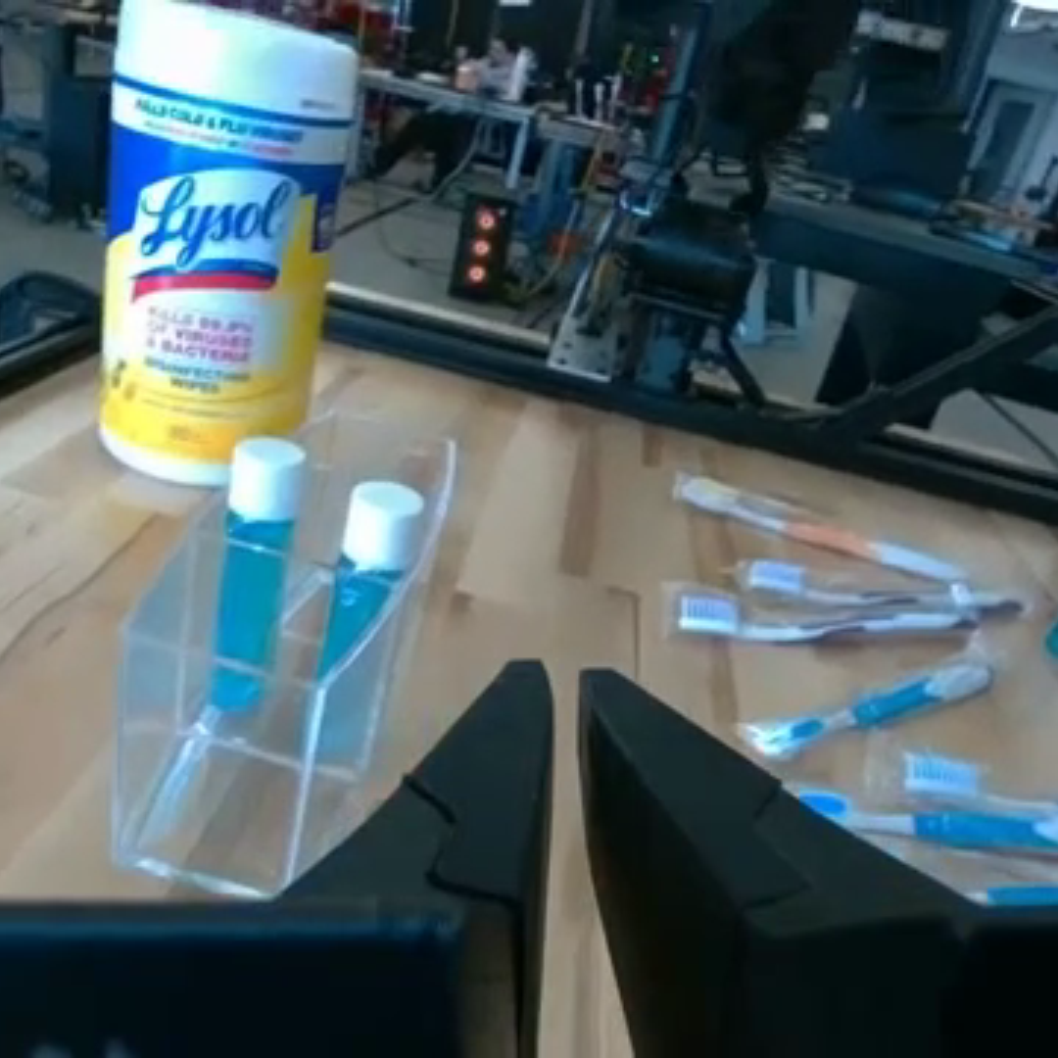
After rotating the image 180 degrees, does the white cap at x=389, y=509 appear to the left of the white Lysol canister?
yes
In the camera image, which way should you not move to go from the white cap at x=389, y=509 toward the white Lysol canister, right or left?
right
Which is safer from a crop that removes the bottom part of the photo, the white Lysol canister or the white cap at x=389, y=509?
the white Lysol canister
